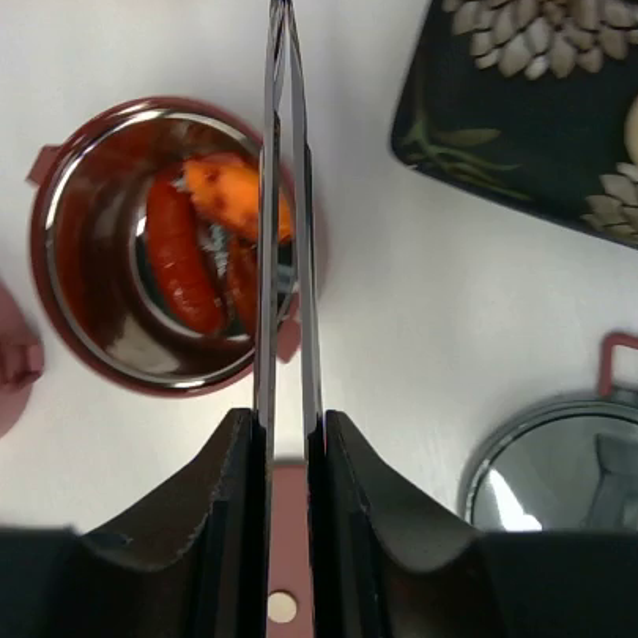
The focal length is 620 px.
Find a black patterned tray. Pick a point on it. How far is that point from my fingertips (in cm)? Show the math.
Where the fingertips would meet: pixel (288, 426), depth ≈ 14.9 cm
Black patterned tray: pixel (522, 85), depth ≈ 32.9 cm
Forward = object depth - fingertip depth = 32.9 - 14.9 = 18.0 cm
Right of the fingertips ≈ 12.3 cm
Down from the fingertips ≈ -15.9 cm
Total distance = √(forward² + right² + down²) = √(18.0² + 12.3² + (-15.9)²) = 27.0 cm
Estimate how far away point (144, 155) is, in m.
0.334
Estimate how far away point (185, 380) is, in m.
0.312
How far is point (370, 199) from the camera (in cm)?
36.3
